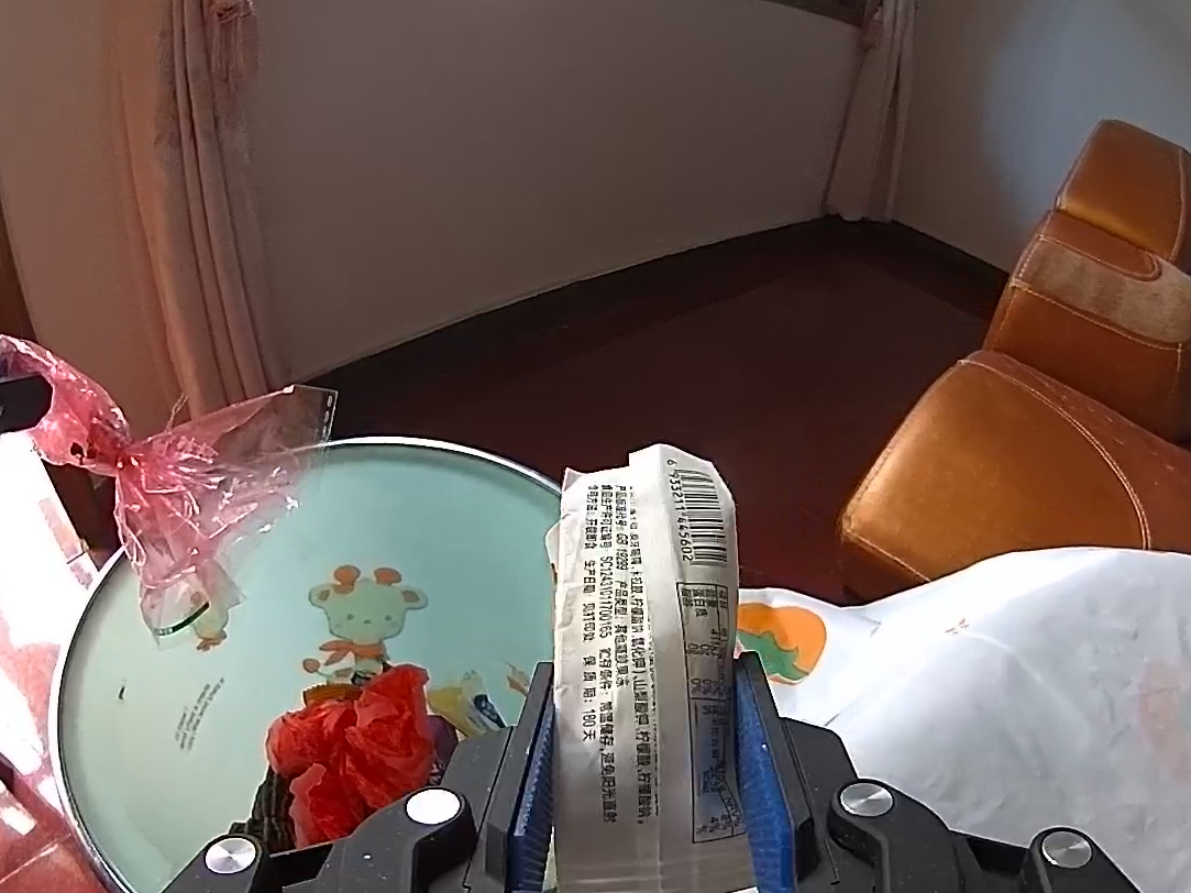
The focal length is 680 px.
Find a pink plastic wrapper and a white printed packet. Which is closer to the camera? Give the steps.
Pink plastic wrapper: pixel (198, 488), depth ≈ 17.0 cm
White printed packet: pixel (650, 822), depth ≈ 9.8 cm
Comparison: 9.8 < 17.0
Answer: white printed packet
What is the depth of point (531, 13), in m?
1.038
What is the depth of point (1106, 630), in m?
0.225
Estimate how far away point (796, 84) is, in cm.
174.7
